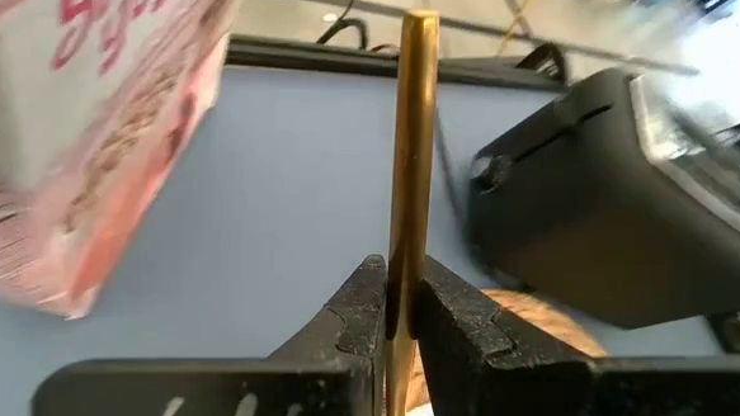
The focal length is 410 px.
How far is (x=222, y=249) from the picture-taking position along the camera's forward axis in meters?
0.290

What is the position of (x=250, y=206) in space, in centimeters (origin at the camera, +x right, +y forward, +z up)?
(-9.2, 31.5, 0.1)

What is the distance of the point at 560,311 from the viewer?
0.430 m

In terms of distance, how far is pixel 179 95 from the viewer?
0.237m

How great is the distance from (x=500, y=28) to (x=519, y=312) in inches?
97.15

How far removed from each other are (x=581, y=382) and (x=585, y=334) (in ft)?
1.515

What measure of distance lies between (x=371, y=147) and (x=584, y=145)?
7.25 inches

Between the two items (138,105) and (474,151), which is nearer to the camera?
(138,105)

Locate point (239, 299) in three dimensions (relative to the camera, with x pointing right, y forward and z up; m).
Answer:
(-0.090, 0.281, -0.063)

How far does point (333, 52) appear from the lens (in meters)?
0.411

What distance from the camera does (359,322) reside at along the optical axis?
68 millimetres

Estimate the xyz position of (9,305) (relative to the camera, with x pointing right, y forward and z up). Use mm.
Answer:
(-197, 219, -53)

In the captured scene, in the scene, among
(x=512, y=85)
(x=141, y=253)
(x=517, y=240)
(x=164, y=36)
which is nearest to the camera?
(x=164, y=36)

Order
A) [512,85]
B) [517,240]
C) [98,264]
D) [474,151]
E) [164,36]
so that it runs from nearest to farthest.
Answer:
[164,36]
[98,264]
[517,240]
[474,151]
[512,85]

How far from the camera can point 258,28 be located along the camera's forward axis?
5.115 feet

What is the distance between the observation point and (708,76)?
12.606 ft

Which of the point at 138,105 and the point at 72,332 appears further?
the point at 72,332

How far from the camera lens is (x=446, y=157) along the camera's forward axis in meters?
0.444

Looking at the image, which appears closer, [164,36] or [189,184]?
[164,36]

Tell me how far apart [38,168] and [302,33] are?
1712 millimetres

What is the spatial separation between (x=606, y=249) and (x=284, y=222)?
0.857 feet

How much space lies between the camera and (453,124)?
1.560 ft

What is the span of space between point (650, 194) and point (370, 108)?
25.6 cm
